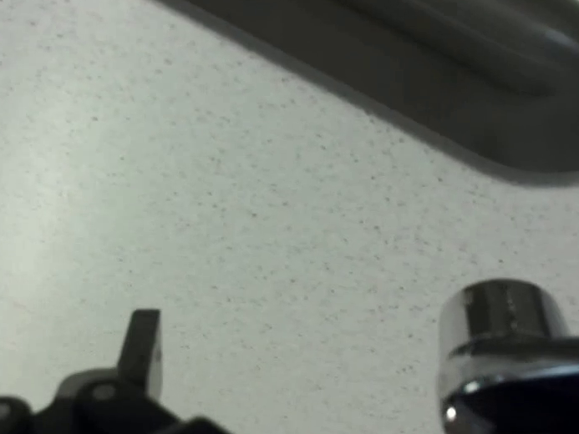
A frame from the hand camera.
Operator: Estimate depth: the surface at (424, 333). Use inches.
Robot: 12.2 in
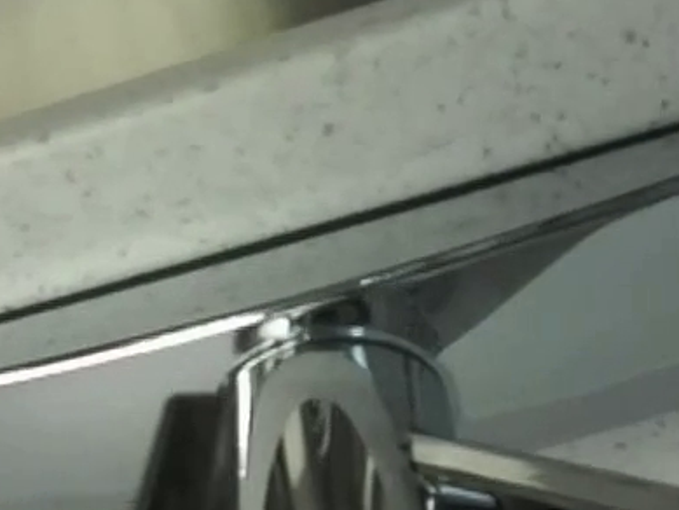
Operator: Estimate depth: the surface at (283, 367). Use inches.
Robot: 9.1 in
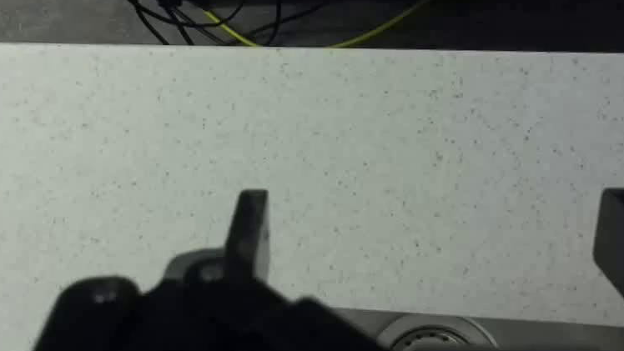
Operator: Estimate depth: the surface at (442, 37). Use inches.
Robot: 47.4 in
